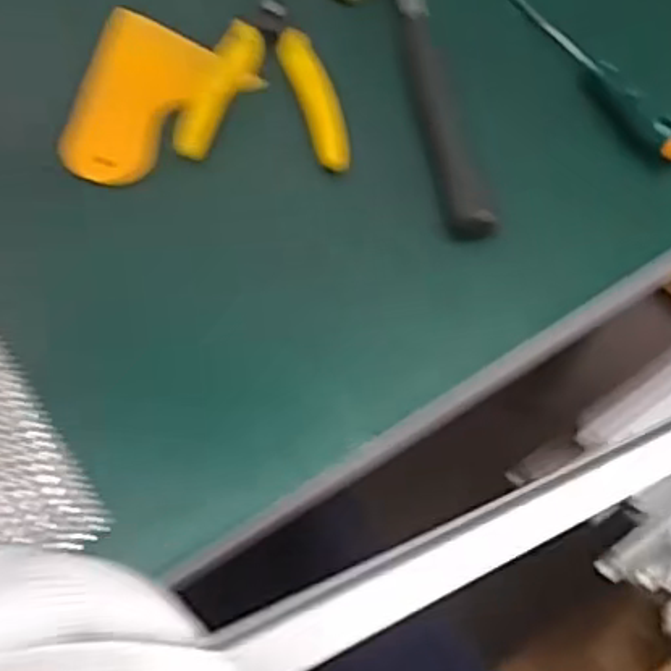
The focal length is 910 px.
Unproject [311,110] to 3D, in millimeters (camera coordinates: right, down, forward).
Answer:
(-12, -114, 460)

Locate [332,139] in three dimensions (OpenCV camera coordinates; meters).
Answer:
(-0.002, -0.098, 0.452)

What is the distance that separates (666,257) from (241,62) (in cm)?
24.4

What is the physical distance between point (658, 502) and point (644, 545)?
0.028 meters

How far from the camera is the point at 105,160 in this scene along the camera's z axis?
448 mm

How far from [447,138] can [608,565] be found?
273 mm

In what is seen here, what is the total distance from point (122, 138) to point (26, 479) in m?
0.174

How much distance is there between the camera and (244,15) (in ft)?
1.608

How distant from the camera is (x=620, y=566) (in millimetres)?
542

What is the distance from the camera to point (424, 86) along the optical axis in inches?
18.55

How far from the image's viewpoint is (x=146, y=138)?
0.455m

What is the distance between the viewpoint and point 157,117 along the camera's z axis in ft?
1.505

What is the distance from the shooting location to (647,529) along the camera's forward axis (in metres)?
0.548

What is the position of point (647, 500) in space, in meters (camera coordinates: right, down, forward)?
(0.192, 0.101, 0.557)

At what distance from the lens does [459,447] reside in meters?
0.571

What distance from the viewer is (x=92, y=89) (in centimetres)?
46.4
